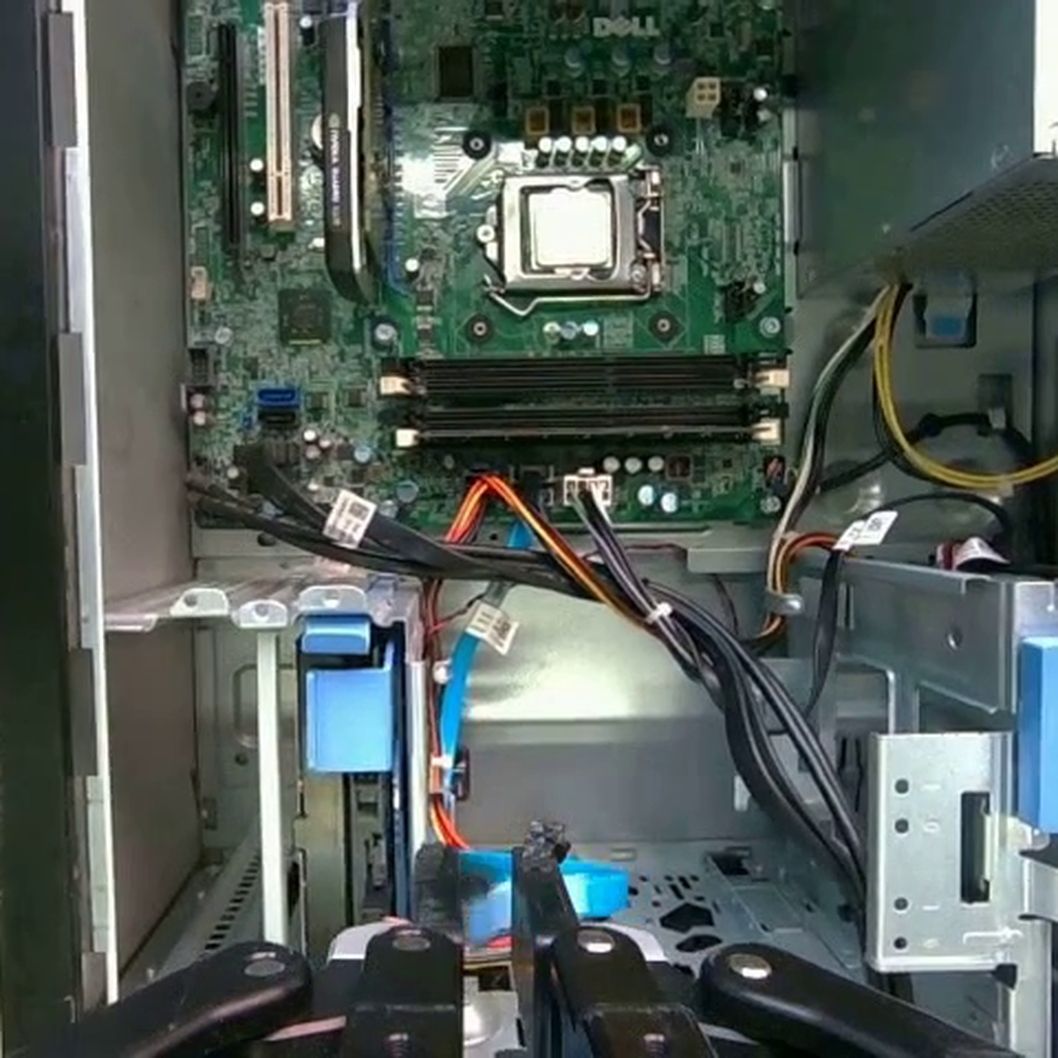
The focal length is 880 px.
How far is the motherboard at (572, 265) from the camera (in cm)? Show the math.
Physical size ≈ 24.4 cm
Edge pixels: (188, 265), (783, 265)
Size in the image = 783 - 188 = 595 px
Depth = focal length * physical size / size in the image = 880 * 24.4 / 595 = 36.1 cm
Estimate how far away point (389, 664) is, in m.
0.227
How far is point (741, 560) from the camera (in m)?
0.364
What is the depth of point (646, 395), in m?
0.354
